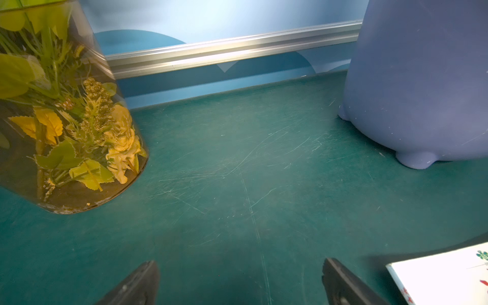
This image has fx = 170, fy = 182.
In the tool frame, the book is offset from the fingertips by 5.6 inches right, 2.1 inches down and 0.5 inches forward.
